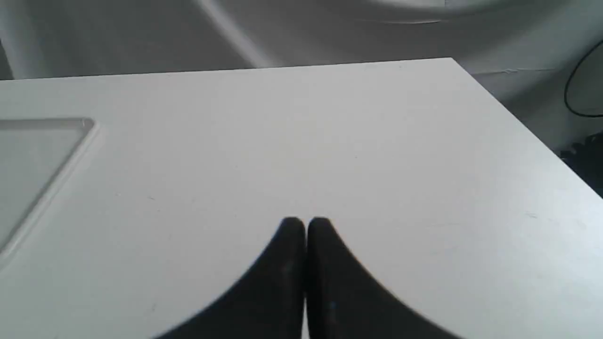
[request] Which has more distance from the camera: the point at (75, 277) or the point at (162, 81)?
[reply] the point at (162, 81)
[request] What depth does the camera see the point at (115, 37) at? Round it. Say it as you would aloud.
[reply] one hundred thirty centimetres
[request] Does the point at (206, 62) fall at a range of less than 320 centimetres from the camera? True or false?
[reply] true
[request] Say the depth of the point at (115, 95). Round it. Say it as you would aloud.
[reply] sixty-one centimetres
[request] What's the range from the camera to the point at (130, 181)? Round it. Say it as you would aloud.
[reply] forty-five centimetres
